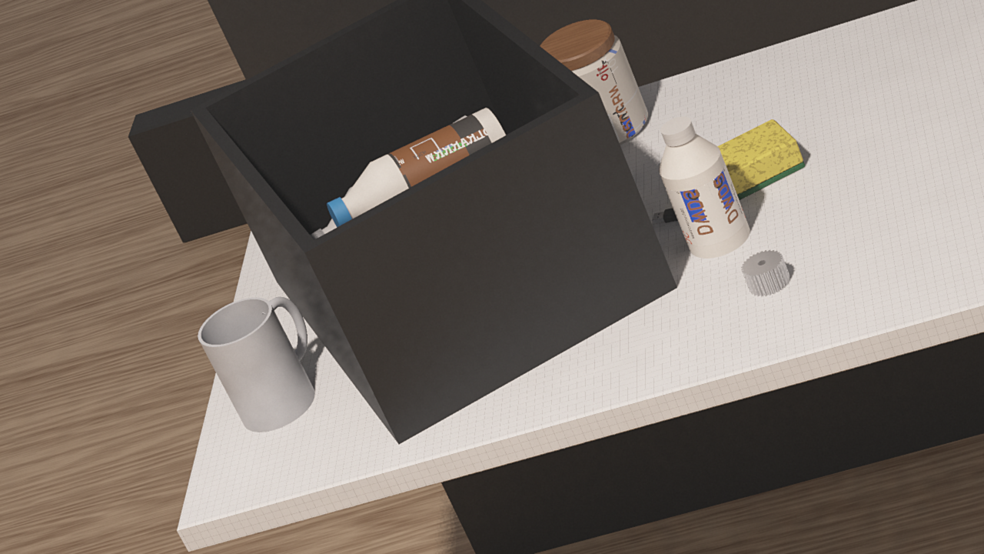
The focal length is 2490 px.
- Could you tell me how far apart the bottle at <701, 191> and the sponge at <761, 158> really are? Tell me briefly.
- It's about 0.12 meters.
- Could you tell me how far apart the mug at <259, 362> and the gear at <766, 273> really are? Tell me briefly.
- It's about 0.49 meters.
- Could you tell me how far apart pixel <427, 191> and pixel <317, 313> really are? Tell me briefly.
- It's about 0.23 meters.
